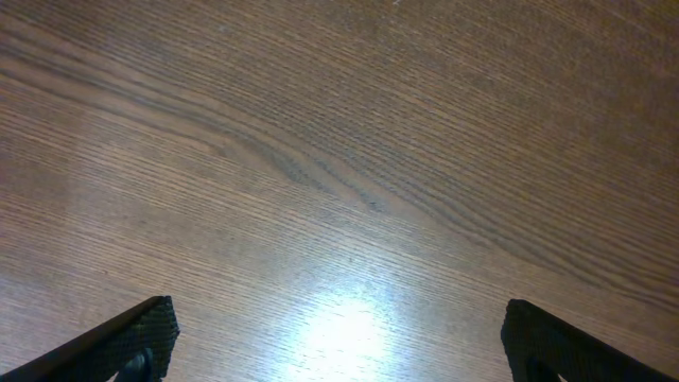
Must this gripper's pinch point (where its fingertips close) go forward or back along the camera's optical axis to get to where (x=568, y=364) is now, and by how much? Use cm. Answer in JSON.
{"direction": "back", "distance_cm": 2.6}

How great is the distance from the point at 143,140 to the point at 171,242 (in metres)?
0.061

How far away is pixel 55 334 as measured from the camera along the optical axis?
0.703 ft

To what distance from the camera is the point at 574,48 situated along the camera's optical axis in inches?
7.62

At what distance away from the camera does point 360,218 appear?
8.26 inches

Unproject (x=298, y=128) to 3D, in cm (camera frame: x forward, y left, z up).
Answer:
(19.4, 2.1, 3.4)

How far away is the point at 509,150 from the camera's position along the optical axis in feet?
0.675

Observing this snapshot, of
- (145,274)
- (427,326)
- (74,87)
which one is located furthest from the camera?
(427,326)

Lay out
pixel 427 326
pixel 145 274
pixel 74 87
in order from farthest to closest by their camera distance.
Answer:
pixel 427 326 → pixel 145 274 → pixel 74 87

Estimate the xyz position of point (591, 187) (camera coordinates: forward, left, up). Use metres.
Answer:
(0.216, -0.162, 0.001)

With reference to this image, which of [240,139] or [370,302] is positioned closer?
[240,139]

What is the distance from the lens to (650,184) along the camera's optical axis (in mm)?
219

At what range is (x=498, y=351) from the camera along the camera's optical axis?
0.243m

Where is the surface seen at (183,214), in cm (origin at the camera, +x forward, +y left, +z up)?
(20.1, 9.0, -1.5)

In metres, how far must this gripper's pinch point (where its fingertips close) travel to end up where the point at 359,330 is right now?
0.148

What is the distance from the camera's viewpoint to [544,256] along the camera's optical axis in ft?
0.742

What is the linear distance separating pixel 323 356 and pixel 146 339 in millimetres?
174

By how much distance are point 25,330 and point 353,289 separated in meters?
0.205

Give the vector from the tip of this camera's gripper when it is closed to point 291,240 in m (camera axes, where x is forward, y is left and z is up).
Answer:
(0.115, 0.027, 0.004)

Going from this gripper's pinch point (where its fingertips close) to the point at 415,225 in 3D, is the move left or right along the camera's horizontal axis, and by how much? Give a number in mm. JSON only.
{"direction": "right", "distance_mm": 49}

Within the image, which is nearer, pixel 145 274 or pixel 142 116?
pixel 142 116

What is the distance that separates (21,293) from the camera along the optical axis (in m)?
0.206

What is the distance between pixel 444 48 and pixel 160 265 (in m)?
0.208

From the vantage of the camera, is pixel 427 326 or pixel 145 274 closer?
pixel 145 274

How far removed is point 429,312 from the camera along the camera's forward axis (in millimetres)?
230

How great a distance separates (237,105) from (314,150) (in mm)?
49

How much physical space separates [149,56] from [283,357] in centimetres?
19.9
